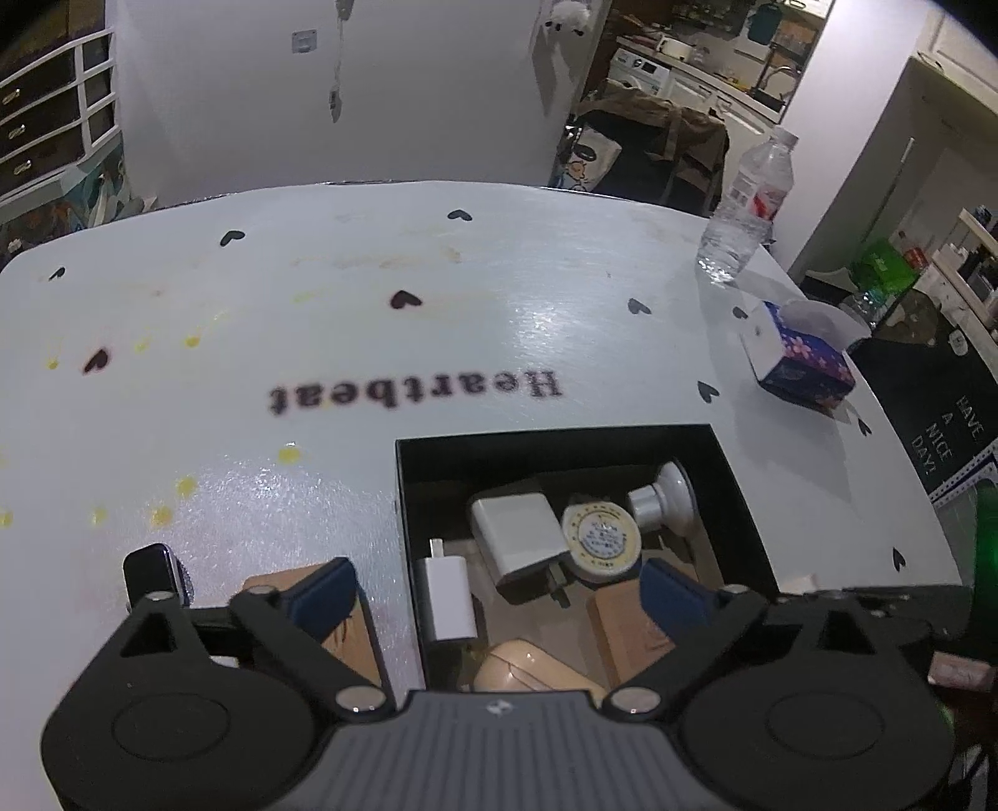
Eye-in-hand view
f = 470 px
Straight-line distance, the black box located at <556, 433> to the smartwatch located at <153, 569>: 252 millimeters.
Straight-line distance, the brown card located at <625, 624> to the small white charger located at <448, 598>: 109 millimeters.
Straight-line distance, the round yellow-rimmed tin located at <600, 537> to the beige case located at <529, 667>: 101 millimeters.
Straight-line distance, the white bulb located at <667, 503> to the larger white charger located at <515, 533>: 100 millimeters.
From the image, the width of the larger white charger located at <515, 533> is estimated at 47 millimeters.
